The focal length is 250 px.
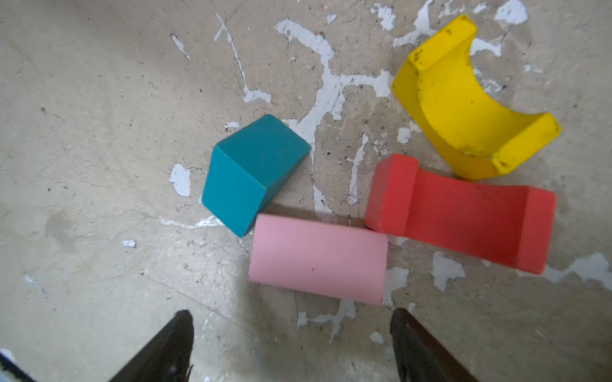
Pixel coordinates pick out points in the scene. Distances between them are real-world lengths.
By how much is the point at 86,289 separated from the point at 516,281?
0.22m

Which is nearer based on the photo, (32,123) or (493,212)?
(493,212)

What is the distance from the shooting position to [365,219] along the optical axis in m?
0.12

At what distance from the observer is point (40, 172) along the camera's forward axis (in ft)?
0.44

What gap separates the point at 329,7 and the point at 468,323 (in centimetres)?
16.6

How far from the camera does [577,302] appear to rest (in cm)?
12.3

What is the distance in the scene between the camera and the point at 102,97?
0.14m

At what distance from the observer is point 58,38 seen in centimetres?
13.8

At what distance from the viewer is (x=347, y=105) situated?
131 mm

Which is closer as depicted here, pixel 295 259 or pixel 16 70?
pixel 295 259

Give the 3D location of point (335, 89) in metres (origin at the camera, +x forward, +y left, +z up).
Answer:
(0.132, -0.016, 0.051)

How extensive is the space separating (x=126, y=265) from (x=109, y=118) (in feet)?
0.26

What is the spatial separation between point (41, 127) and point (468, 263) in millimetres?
243

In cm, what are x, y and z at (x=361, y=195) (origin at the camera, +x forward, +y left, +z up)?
(12.9, -2.8, -0.2)

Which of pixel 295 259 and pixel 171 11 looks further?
pixel 171 11

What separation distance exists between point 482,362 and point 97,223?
0.676 ft

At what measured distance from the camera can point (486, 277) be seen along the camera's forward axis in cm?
12.5

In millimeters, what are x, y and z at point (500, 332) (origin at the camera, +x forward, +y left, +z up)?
(123, -90, -62)

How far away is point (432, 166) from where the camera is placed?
12.9 centimetres

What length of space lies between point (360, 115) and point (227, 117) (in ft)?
0.23

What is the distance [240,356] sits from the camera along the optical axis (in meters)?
0.12
